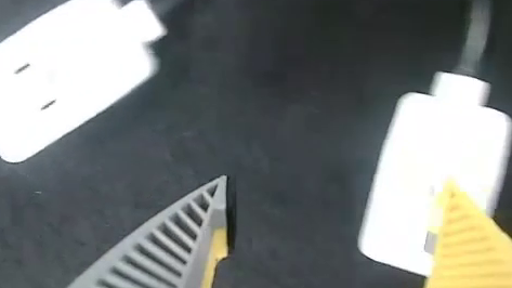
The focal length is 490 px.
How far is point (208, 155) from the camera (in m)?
0.159
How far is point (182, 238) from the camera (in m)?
0.102
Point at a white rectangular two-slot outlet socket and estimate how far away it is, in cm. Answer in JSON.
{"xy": [78, 57], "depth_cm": 13.5}
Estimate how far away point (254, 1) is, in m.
0.146
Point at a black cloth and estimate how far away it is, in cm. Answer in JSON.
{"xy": [328, 16], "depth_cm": 14.6}
